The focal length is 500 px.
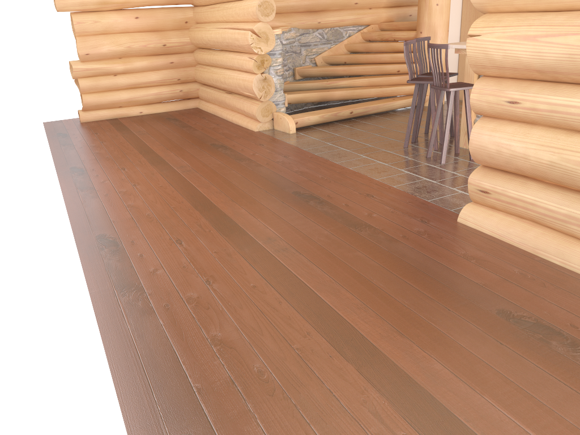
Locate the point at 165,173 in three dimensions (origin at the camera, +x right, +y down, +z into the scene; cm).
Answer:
(-153, -54, 614)

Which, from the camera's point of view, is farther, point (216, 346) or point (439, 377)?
point (216, 346)

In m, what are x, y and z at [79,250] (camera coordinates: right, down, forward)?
(-1.75, 0.27, 4.16)

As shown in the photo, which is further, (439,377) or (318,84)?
(318,84)

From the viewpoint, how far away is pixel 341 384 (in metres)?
2.48

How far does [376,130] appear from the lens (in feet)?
25.0

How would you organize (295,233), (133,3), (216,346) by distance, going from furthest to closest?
(133,3) > (295,233) > (216,346)

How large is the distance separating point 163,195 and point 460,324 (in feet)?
11.4

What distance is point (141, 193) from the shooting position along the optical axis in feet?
17.9

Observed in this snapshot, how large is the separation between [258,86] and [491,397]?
20.6 ft

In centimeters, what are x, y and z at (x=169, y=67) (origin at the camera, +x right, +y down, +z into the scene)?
(-242, -302, 1011)

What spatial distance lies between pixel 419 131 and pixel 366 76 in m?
2.30

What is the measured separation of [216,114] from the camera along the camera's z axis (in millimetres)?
9583

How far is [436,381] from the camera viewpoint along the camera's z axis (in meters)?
2.46

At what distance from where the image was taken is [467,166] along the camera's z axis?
5686 millimetres

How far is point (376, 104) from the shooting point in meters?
8.58

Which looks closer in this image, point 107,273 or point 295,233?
point 107,273

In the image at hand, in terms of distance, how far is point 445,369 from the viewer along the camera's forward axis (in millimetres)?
2540

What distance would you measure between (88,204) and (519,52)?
419cm

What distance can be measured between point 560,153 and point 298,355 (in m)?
2.20

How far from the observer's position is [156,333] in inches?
117

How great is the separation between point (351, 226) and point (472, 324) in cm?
160

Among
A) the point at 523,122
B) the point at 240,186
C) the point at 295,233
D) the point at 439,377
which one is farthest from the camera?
the point at 240,186
